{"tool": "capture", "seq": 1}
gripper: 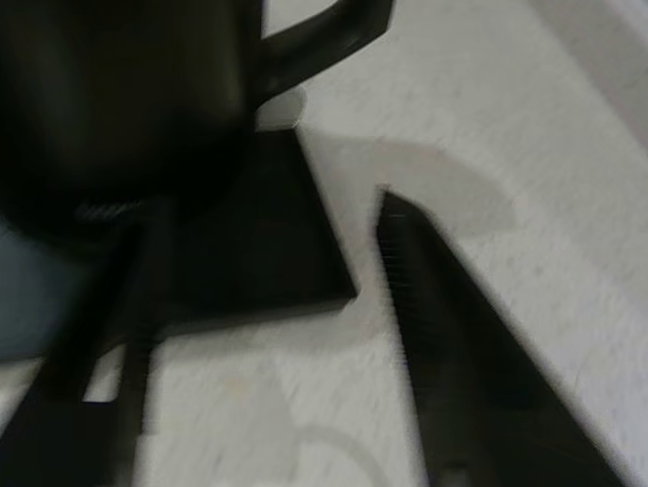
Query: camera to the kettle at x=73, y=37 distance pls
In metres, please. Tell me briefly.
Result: 0.171m, roughly.
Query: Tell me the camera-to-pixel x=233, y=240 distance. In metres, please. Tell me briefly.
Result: 0.268m or so.
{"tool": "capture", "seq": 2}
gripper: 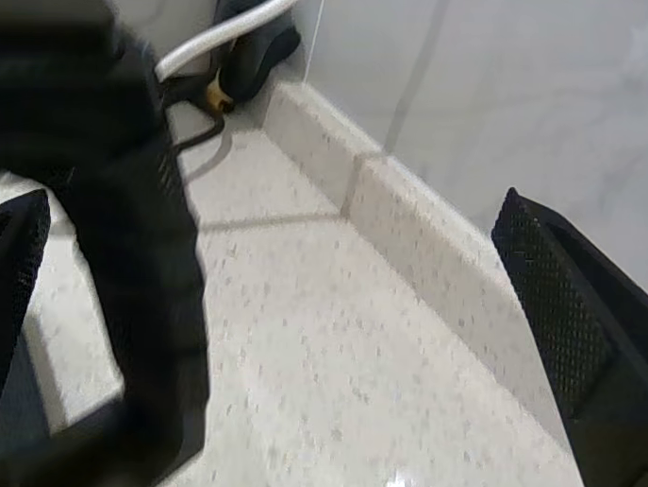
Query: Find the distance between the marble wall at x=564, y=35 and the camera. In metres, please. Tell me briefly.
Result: Around 0.263m.
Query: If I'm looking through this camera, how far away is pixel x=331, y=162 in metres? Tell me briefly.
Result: Around 0.380m.
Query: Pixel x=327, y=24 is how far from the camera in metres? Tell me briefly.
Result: The depth is 0.380m.
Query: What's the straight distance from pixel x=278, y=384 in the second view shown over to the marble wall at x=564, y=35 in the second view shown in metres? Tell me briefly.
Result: It's about 0.189m.
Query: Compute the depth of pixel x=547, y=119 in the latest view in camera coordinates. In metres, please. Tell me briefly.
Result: Maybe 0.276m.
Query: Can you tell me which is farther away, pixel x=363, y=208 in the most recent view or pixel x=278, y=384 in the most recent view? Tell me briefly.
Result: Pixel x=363, y=208 in the most recent view is more distant.
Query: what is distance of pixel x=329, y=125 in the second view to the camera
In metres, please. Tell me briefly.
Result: Pixel x=329, y=125 in the second view sits about 0.381m away.
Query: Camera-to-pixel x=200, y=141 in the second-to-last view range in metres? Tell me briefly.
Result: Maybe 0.232m.
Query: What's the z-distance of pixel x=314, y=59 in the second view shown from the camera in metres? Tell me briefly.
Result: It's roughly 0.398m from the lens.
